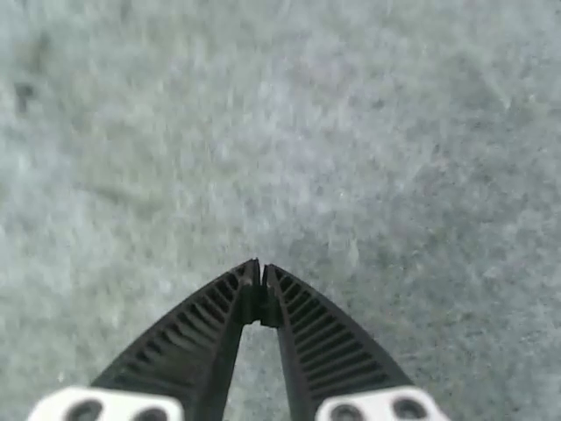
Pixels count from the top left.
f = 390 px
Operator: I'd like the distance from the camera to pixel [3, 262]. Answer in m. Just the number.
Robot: 0.154
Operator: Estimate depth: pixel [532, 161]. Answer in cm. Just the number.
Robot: 16.2
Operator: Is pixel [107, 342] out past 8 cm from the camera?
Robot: Yep
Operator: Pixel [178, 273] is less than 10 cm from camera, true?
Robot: Nope
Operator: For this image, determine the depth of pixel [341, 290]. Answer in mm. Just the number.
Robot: 152
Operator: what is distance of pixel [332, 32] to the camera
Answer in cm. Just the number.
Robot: 17.9
